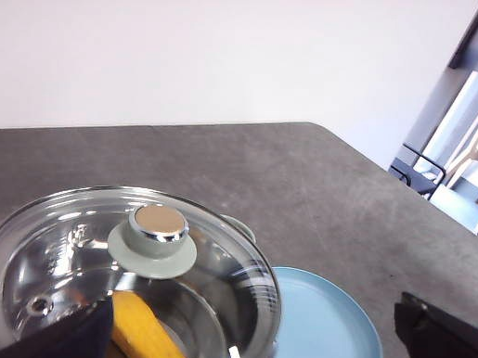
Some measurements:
[request] sideways offset the lid located at (x=81, y=245) vs gripper
Give it in cm. Return JSON. Use signs: + is left.
[reply] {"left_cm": 16.3}
[request] Relative to my fingertips, how far to the side is the light-blue plate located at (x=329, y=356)? Give it in cm. Return JSON. Positive means left.
[reply] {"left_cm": -8.9}
[request] With 60 cm more along my pointing direction, would I still be short of the light-blue plate? Return JSON.
[reply] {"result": false}
